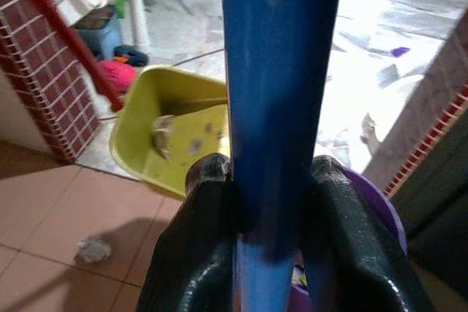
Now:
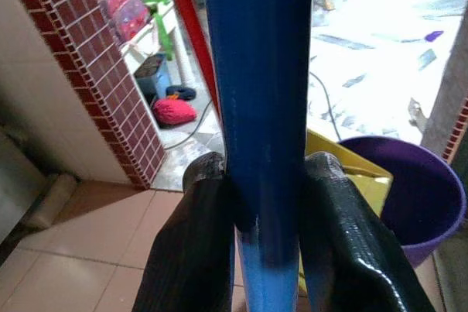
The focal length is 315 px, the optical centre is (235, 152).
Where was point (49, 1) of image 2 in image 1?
out of view
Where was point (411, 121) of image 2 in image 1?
[362, 138]
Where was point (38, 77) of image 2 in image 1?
out of view
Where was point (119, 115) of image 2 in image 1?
[43, 76]
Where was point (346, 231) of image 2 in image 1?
on the gripper
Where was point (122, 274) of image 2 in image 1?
[23, 262]
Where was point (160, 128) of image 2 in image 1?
[98, 94]
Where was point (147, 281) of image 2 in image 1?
on the gripper
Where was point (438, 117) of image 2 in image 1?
[393, 143]
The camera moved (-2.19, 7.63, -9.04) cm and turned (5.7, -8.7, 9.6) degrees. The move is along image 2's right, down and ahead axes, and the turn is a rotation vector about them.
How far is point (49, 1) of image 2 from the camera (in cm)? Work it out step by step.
Match in image 1: out of view, so can't triangulate
Depth ≈ 70.9 cm
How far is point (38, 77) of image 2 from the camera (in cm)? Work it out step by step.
Match in image 1: out of view, so can't triangulate
Depth ≈ 89.6 cm
